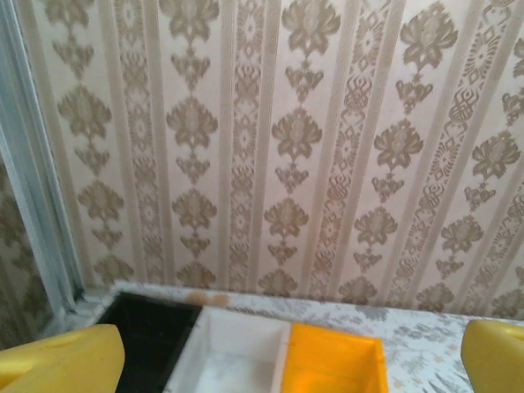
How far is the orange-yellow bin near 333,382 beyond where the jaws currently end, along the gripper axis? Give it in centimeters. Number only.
25.1
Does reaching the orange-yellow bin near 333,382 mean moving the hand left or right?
right
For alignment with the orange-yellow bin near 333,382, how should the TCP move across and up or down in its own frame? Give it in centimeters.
right by 6.4, then down by 34.5
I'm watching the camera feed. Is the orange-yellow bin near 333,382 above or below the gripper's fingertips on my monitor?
below
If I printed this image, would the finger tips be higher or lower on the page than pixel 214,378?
higher
